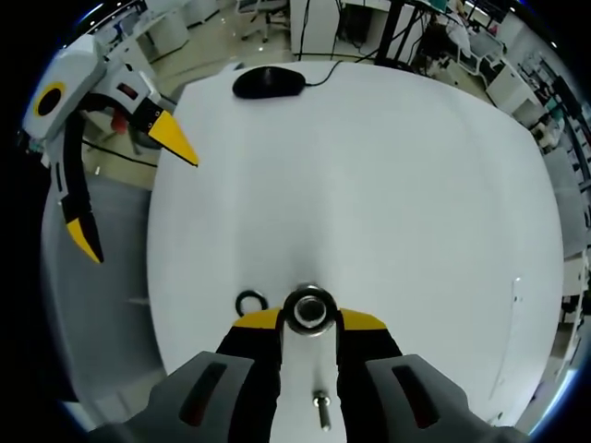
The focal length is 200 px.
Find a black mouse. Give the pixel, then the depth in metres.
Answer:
(268, 83), 0.232 metres

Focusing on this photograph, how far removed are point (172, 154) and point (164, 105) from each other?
35.4 cm

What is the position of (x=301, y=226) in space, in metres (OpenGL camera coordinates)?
(-0.001, -0.001, -0.206)

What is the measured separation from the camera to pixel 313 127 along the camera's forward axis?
23.3 centimetres

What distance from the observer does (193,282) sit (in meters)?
0.193

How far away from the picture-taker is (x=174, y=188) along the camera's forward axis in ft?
0.716

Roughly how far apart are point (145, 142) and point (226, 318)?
2.775ft

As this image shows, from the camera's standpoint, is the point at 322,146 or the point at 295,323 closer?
the point at 295,323

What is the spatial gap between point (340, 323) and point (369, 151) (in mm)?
207

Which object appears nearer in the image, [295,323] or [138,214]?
[295,323]

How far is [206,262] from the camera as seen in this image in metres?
0.198

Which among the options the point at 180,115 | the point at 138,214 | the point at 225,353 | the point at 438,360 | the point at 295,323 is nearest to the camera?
the point at 225,353

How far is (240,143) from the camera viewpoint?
230 mm

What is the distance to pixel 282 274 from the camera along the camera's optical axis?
7.68 inches

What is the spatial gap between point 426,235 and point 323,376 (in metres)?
0.202

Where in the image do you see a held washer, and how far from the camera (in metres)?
(309, 309), 0.127 metres

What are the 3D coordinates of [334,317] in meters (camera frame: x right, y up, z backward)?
(0.022, -0.064, -0.124)

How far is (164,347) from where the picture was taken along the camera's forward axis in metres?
0.173

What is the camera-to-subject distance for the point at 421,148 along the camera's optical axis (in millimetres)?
228
